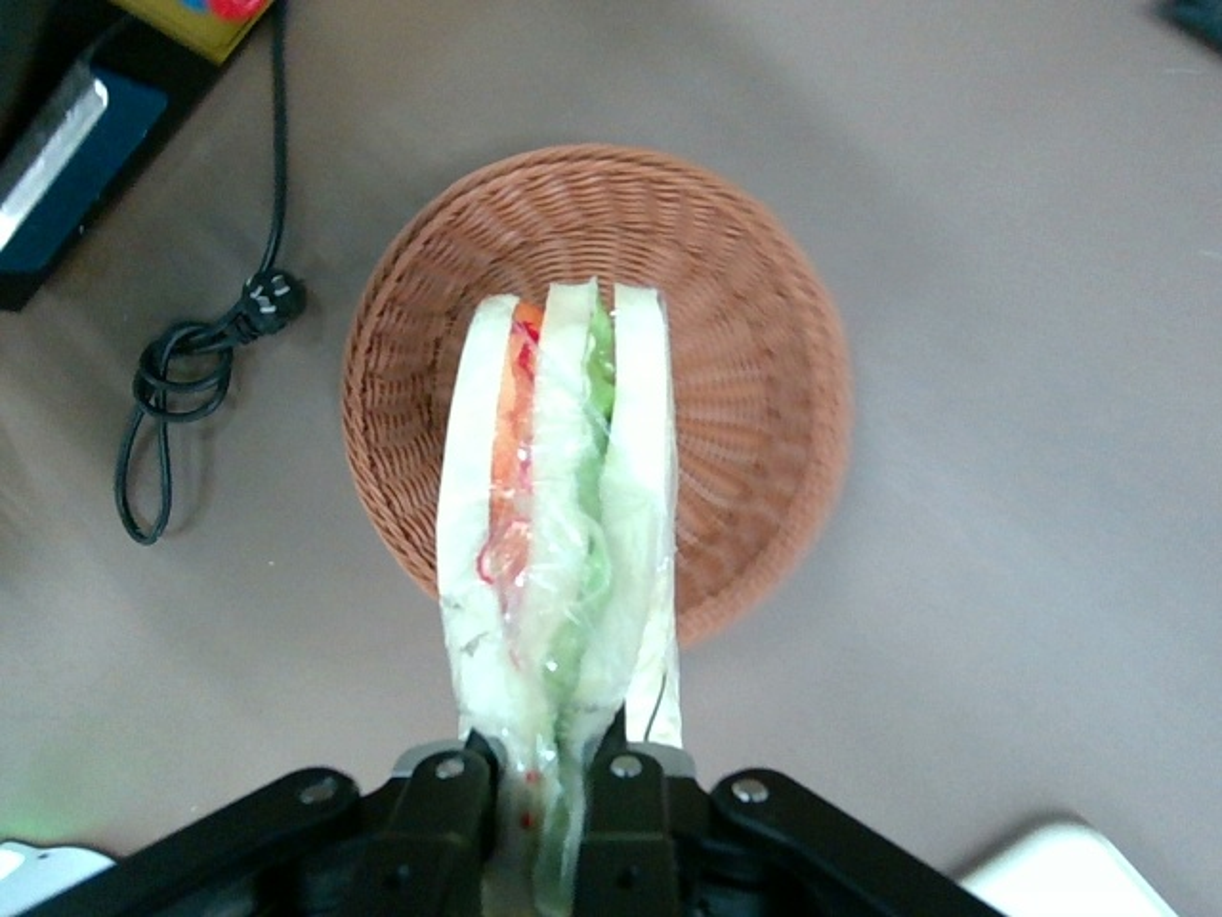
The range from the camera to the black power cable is 51.0 cm.
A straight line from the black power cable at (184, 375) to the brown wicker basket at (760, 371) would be 39.1 cm long.
